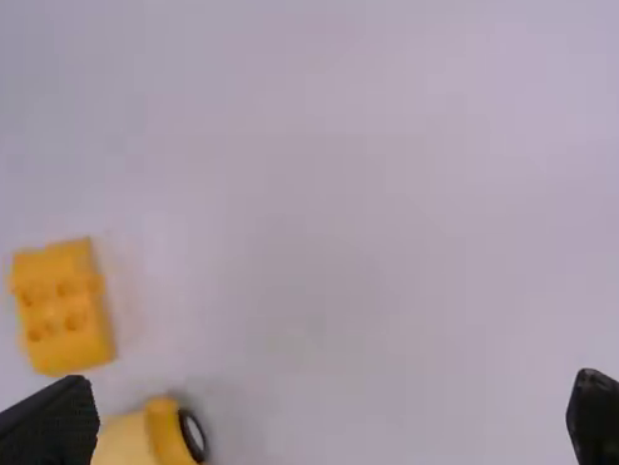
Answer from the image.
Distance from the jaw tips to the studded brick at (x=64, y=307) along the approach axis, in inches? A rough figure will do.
4
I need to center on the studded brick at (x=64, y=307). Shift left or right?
left
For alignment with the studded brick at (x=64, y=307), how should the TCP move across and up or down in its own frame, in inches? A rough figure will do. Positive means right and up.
[-5, -2]
